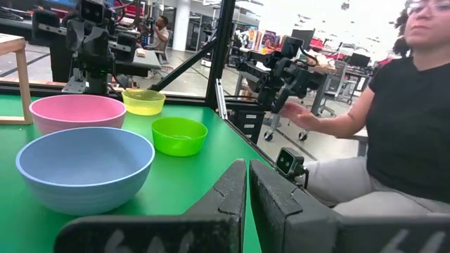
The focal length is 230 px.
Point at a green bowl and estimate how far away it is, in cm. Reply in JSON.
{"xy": [169, 143], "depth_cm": 44.1}
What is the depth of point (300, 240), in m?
0.050
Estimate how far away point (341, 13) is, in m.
3.930
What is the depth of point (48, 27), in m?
0.452
